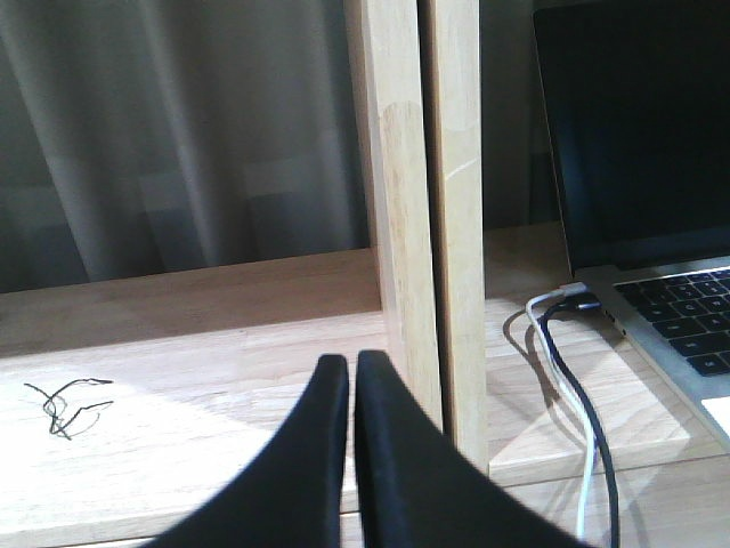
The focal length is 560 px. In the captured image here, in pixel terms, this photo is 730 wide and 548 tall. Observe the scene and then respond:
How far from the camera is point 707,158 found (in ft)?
1.52

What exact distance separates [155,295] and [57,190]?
17.6 cm

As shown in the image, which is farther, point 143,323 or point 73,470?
point 143,323

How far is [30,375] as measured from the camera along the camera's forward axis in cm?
44.0

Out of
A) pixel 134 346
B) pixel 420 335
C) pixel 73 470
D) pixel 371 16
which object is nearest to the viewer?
pixel 371 16

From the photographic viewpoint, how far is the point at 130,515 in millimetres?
306

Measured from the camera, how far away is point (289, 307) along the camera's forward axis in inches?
19.15

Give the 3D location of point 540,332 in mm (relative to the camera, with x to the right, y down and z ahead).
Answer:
(128, 57, 390)

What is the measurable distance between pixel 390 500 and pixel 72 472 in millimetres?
338

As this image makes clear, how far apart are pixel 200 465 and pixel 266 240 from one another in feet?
1.12

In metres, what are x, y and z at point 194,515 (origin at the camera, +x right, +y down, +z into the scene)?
(-0.018, 0.031, 0.066)

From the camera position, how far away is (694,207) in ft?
1.52

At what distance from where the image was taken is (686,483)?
1.072ft

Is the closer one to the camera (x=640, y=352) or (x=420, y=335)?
(x=420, y=335)

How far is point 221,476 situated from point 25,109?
0.45 m

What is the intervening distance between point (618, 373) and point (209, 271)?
0.39m

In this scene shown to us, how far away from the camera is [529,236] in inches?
22.21

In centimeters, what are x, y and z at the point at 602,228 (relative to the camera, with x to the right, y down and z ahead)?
(20.3, -1.7, 46.4)

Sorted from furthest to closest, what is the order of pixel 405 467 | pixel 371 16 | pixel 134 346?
pixel 134 346, pixel 371 16, pixel 405 467

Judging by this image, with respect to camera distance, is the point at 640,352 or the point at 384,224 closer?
the point at 384,224

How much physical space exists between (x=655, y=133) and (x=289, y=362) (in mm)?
346

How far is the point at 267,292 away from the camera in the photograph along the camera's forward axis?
0.52 meters

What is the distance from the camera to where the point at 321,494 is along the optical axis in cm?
6.9
